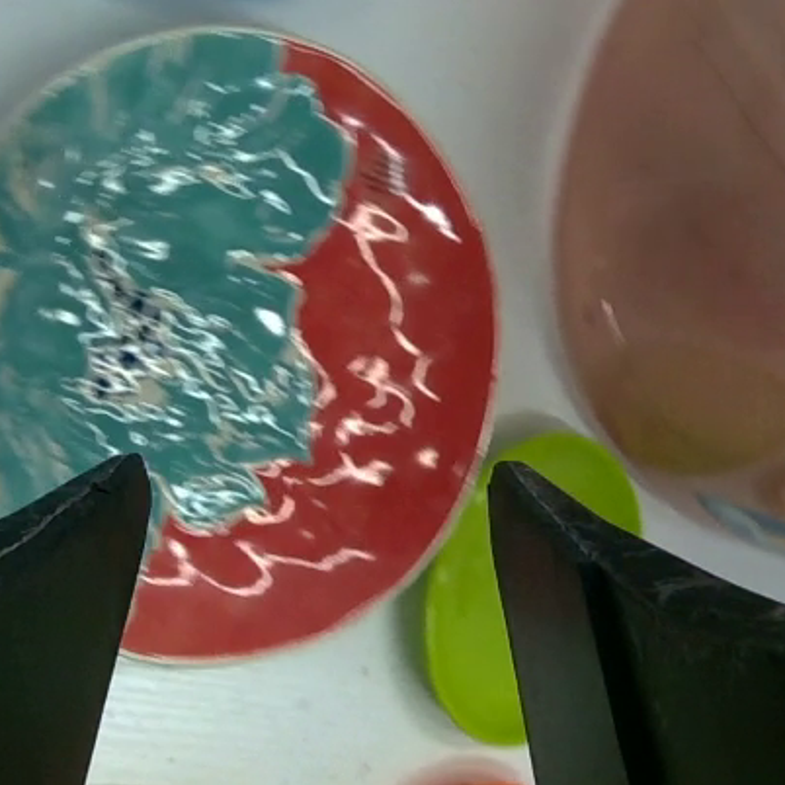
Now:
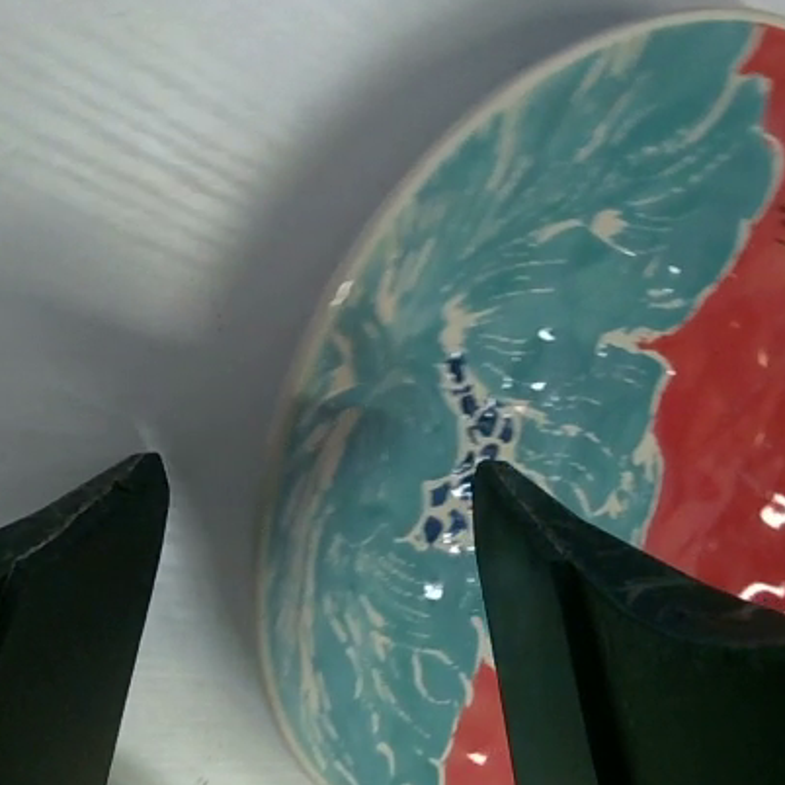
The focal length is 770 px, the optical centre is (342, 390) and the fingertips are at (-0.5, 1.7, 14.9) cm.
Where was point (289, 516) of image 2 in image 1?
out of view
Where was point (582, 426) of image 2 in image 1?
[228, 325]
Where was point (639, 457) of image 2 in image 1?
[288, 358]
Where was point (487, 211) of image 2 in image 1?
[99, 147]
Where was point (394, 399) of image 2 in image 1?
[47, 273]
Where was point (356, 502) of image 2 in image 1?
[23, 346]
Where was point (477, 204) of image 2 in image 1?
[88, 138]
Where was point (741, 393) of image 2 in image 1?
[371, 313]
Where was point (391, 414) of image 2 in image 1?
[47, 285]
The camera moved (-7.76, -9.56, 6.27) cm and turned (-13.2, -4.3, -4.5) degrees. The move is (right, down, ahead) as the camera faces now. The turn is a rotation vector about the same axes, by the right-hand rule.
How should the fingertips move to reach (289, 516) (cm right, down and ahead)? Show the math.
In image 1: out of view, so can't triangulate
Depth ≈ 15.4 cm
Right of the camera = (x - centre x) * depth / focal length = (289 - 342) * 15.4 / 770 = -1.1 cm
Down from the camera = (y - centre y) * depth / focal length = (516 - 390) * 15.4 / 770 = 2.5 cm
Offset = (right, down, depth) - fingertips = (-1.1, 2.5, 15.4) - (-0.5, 1.7, 14.9) = (-0.6, 0.8, 0.5) cm
Between the fingers? yes
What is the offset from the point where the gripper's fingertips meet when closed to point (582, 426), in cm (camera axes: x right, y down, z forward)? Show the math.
In image 1: (228, 325)
Lens distortion: small
Corrected for the turn = (228, 325) rotated by (13.2, 4.3, 4.5) degrees = (295, 134)
Disparity in y = 134 - 426 = -292 px
Pixels from centre = 134 - 390 = -256 px
Depth = (focal length * move down - pixels from centre * move ahead) / disparity = (770 * (-9.56) - (-256) * 6.27) / (-292) = (-7361.2 - (-1605.12)) / (-292) = -5756.08 / (-292) = 19.7 cm
Right of the camera = (x - centre x) * depth / focal length = (582 - 342) * 19.7 / 770 = 6.1 cm
Down from the camera = (y - centre y) * depth / focal length = (426 - 390) * 19.7 / 770 = 0.9 cm
Offset = (right, down, depth) - fingertips = (6.1, 0.9, 19.7) - (-0.5, 1.7, 14.9) = (6.6, -0.8, 4.8) cm
Between the fingers? no
